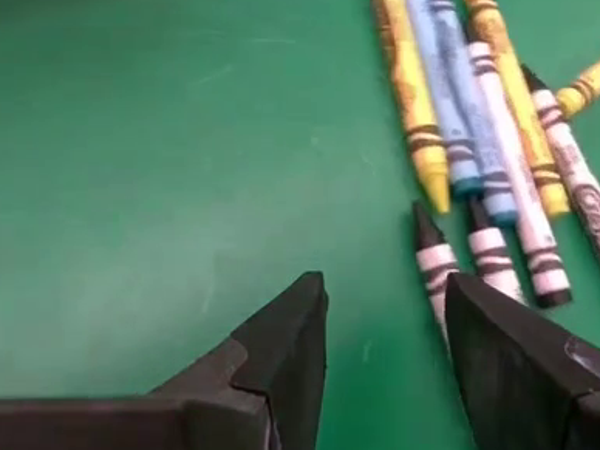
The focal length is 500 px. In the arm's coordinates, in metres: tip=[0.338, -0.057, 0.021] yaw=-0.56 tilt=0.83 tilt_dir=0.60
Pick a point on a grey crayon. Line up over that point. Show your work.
Grey crayon: at (430, 243)
Going straight down, the gripper lands at: (359, 310)
Error right in the picture ≈ 0.016 m
Error up in the picture ≈ 0.016 m
Picture right, in the arm's axes = (cos(yaw), sin(yaw)) = (cos(-0.56), sin(-0.56)) = (0.847, -0.531)
Picture up, in the arm's axes = (-sin(yaw), cos(yaw)) = (0.531, 0.847)
Move = error right · picture right + error up · picture up = 0.016 · (0.847, -0.531) + 0.016 · (0.531, 0.847) = (0.022, 0.005) m
New position = tip + move = (0.338, -0.057) + (0.022, 0.005) = (0.360, -0.052) m
Distance to move = √(0.022² + 0.005²) = 0.023 m
Lined up before moving (within 0.02 m)? 0.023 ≥ 0.02, so no
